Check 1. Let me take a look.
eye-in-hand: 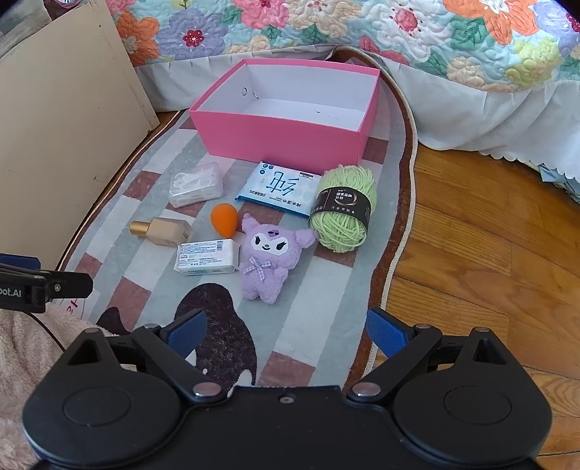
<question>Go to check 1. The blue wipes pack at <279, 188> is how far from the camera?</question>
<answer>43.9cm</answer>
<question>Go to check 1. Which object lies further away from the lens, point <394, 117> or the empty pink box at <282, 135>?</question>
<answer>point <394, 117></answer>
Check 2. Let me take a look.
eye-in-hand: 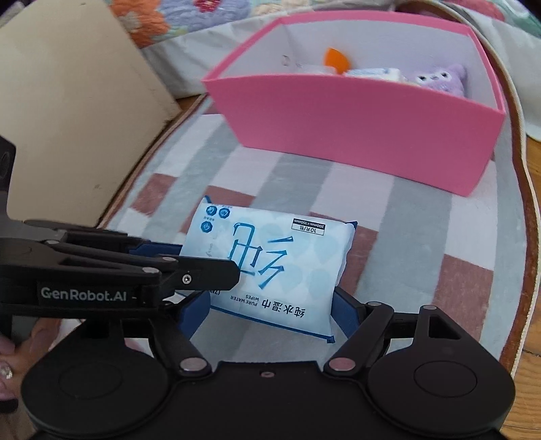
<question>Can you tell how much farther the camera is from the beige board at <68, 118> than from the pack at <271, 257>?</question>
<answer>11.6cm</answer>
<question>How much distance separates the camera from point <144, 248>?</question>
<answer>15.0cm</answer>
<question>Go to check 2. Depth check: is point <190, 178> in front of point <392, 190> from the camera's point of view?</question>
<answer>nope</answer>
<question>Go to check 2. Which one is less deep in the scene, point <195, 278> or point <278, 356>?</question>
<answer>point <195, 278></answer>
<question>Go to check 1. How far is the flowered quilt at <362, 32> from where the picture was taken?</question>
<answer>35.8cm</answer>
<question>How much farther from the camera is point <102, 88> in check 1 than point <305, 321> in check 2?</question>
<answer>26.3cm</answer>
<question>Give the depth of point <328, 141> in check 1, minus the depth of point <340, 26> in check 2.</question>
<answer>13.5cm</answer>
